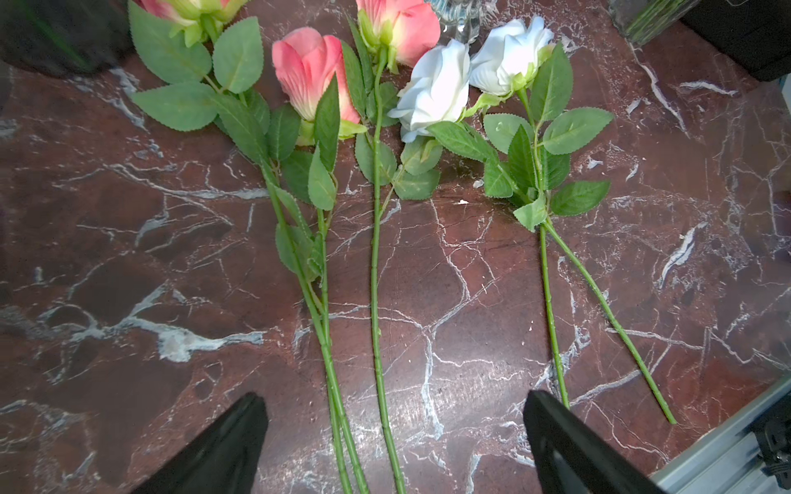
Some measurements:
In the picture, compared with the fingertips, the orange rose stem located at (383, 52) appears higher.
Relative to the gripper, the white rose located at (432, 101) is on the right.
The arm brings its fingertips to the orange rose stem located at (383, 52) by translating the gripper 1.0 cm to the left, 12.0 cm up and 22.8 cm forward.
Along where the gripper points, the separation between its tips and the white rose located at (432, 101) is 17.1 cm.
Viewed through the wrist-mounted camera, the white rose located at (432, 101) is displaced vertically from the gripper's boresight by 8.4 cm up.
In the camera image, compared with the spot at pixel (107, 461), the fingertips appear higher.
